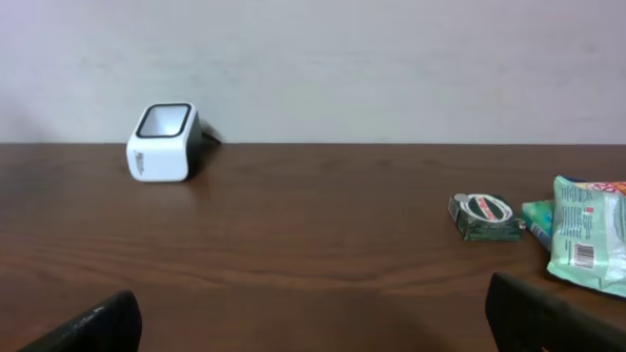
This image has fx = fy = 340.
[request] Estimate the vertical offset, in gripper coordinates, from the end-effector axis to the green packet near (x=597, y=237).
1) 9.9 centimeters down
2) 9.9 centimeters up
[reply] 1
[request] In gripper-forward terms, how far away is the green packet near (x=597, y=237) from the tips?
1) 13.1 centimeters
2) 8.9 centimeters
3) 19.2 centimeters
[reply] 3
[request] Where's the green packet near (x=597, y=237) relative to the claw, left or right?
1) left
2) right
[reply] 2
